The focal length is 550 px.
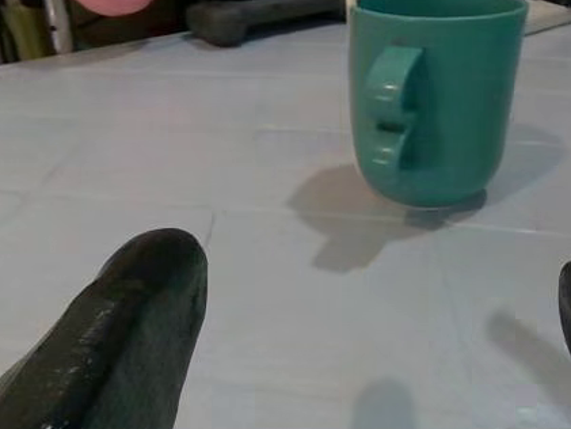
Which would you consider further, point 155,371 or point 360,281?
point 360,281

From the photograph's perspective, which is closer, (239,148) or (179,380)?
(179,380)

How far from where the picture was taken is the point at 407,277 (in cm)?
22.8

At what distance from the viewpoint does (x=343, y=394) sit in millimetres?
178

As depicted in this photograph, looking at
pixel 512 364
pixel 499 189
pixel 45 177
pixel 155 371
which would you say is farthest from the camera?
pixel 45 177

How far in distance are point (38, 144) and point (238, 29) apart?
0.25 meters

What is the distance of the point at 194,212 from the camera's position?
28.6 centimetres

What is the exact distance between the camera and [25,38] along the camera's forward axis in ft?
2.43

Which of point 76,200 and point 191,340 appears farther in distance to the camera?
point 76,200

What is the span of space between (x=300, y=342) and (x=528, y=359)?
0.266ft

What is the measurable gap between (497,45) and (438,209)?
0.09m

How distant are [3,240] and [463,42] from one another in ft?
0.75

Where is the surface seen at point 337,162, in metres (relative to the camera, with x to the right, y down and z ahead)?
(0.031, -0.031, 0.326)

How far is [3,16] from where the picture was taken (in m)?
0.73

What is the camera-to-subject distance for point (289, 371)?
0.620 feet

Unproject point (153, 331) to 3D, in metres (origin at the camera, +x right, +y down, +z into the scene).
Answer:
(-0.018, 0.016, 0.077)

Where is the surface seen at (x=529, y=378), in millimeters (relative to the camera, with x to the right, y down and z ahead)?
(82, 55, 176)

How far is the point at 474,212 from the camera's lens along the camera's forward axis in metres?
0.27

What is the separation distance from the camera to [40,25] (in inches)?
22.73

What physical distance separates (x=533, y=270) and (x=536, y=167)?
0.340ft

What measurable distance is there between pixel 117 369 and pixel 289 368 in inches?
5.12

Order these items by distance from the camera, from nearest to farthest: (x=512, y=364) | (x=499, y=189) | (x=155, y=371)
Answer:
(x=155, y=371), (x=512, y=364), (x=499, y=189)

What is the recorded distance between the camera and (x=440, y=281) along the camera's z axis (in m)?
0.22
